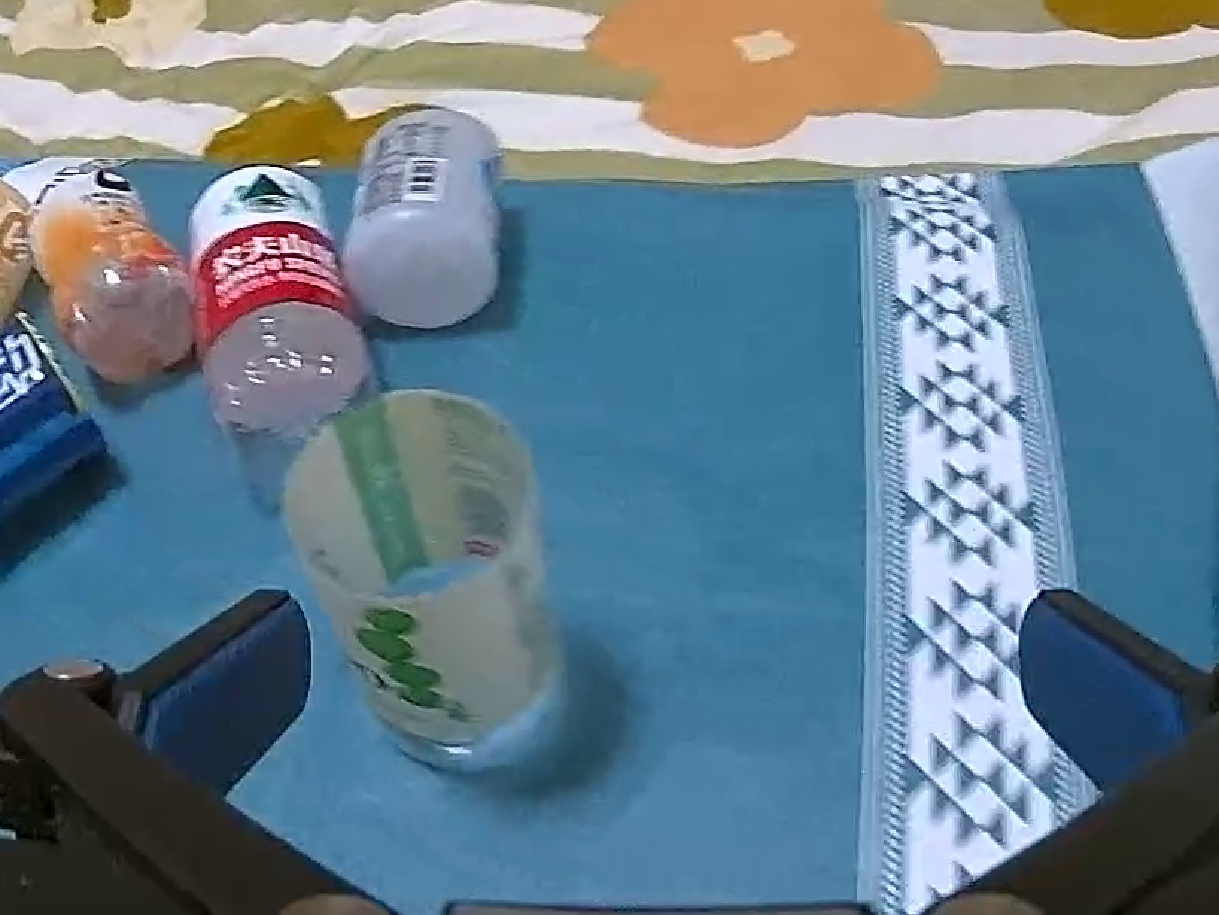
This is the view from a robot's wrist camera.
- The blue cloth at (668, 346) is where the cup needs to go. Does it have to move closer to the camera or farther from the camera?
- farther
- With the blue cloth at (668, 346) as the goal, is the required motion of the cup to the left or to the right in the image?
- right
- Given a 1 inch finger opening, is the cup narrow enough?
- no
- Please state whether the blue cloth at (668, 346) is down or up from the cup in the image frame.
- up
